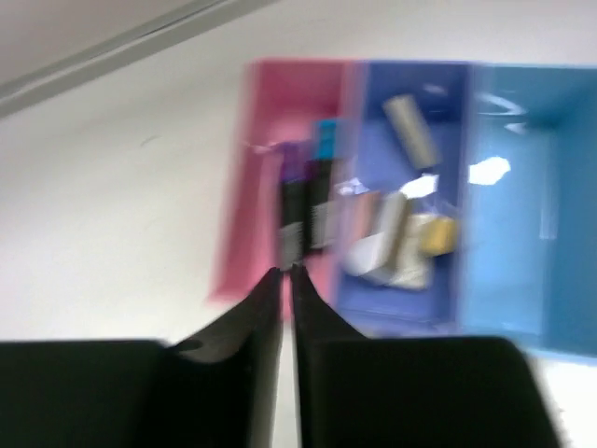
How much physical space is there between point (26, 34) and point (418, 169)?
1.249ft

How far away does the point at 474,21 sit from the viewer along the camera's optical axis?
11.88 inches

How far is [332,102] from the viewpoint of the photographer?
0.927 feet

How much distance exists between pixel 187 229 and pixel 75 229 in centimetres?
11.6

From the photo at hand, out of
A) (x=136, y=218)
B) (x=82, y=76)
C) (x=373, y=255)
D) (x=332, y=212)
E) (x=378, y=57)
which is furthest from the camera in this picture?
(x=82, y=76)

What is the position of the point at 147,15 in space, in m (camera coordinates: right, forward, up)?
(-0.151, 0.360, 0.209)

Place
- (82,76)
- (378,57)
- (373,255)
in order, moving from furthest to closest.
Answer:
(82,76)
(378,57)
(373,255)

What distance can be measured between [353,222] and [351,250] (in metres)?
0.020

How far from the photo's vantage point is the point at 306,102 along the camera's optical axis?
0.292 metres

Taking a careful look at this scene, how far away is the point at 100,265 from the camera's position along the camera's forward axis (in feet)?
1.094

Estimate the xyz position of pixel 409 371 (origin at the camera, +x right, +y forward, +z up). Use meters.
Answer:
(0.009, 0.032, -0.013)

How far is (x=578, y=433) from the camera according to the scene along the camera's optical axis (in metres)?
0.242

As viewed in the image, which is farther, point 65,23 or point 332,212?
point 65,23

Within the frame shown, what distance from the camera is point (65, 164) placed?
1.178 feet

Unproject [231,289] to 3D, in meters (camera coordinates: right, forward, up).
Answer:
(-0.045, 0.244, -0.042)

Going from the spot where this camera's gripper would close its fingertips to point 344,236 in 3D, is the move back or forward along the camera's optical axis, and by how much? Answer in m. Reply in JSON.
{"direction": "forward", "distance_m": 0.096}

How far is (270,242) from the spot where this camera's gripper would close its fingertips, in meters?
0.150

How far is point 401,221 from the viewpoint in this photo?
0.816ft

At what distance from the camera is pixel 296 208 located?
0.928 ft

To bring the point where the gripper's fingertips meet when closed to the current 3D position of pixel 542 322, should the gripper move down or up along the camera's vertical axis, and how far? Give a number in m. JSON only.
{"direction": "down", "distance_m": 0.047}

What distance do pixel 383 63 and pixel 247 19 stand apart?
0.176 meters

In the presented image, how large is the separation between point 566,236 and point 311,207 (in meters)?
0.175

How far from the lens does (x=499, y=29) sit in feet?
0.973

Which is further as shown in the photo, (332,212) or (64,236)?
(64,236)

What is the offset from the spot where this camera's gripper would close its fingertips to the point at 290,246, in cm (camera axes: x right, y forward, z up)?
(-0.2, 13.2, 0.4)

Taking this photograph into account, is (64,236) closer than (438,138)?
No

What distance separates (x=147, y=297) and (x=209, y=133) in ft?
0.509
